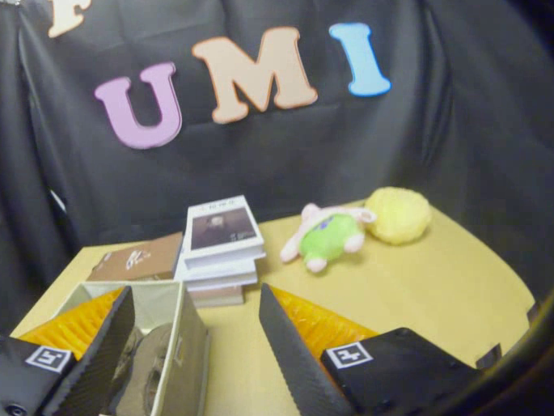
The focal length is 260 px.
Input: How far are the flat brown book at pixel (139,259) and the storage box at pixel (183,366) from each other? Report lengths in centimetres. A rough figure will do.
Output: approx 42 centimetres
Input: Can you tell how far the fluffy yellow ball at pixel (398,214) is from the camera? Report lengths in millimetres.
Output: I'd say 616 millimetres.
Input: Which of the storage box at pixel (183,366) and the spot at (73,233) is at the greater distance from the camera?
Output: It would be the spot at (73,233).
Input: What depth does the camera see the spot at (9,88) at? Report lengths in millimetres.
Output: Roughly 499 millimetres.
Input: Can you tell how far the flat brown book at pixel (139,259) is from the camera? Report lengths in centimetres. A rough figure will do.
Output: That's 59 centimetres.
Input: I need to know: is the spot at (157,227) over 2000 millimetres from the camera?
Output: No.
